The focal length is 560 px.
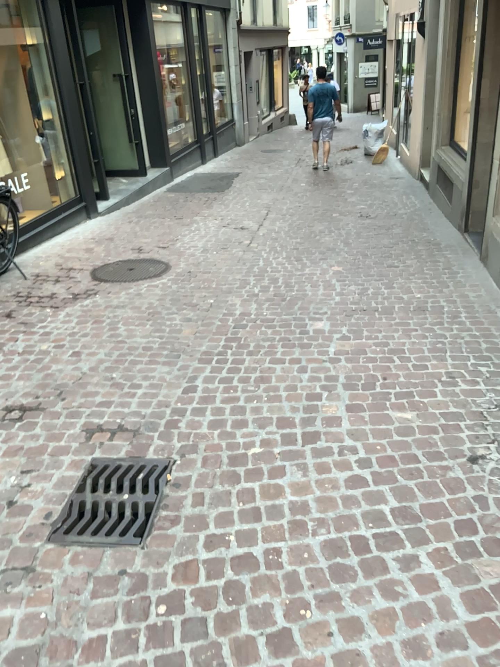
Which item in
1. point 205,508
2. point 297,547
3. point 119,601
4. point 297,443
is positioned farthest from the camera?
point 297,443

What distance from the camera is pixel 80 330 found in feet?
13.0

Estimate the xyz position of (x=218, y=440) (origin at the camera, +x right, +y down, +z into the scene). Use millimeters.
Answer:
(-144, 545, 2666)

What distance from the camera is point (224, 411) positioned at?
2.89m

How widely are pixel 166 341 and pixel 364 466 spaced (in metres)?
1.78

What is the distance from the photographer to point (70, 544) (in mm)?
2105

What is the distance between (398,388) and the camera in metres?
2.95

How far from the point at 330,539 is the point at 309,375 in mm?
1257

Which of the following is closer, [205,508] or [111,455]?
[205,508]

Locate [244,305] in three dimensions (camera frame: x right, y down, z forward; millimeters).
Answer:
(-31, -164, 4293)

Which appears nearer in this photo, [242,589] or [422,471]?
[242,589]

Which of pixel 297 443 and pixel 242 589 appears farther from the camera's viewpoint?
pixel 297 443

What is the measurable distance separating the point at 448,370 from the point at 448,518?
1198 millimetres

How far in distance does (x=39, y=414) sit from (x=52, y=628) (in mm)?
1373

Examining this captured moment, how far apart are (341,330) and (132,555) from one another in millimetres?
2120

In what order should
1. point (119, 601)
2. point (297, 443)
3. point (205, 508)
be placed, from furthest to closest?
point (297, 443) > point (205, 508) > point (119, 601)

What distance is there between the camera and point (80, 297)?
460 centimetres

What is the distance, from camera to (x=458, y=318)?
3783 mm

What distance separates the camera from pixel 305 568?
1905mm

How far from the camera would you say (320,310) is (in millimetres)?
4078

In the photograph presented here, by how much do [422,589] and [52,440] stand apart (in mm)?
1817

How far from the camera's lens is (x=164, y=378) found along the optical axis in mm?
3270

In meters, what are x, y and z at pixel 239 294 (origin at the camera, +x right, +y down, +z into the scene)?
(-0.08, -0.26, 4.51)
